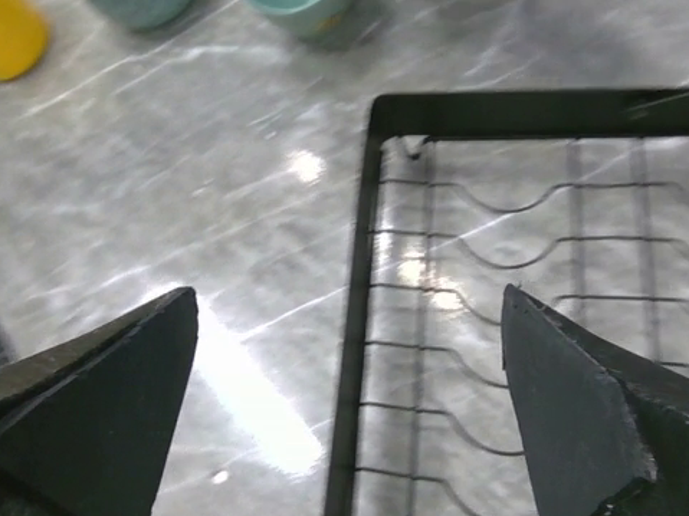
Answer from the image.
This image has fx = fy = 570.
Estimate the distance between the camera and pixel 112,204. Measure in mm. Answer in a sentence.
Its depth is about 455 mm.
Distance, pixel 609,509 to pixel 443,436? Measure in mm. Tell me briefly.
Looks like 259 mm.
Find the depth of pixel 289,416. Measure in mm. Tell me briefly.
Looks like 363 mm.
